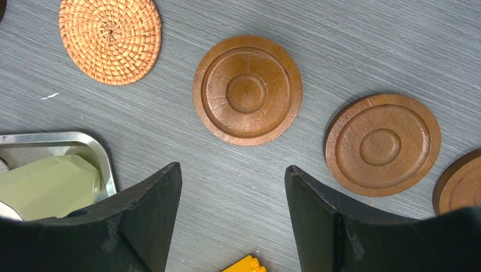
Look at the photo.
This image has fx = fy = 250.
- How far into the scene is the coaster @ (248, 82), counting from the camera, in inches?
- 9.7 inches
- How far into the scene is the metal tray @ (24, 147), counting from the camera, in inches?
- 11.8 inches
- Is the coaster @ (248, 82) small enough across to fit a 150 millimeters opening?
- yes
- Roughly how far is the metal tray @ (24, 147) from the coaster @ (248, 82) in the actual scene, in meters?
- 0.286 meters
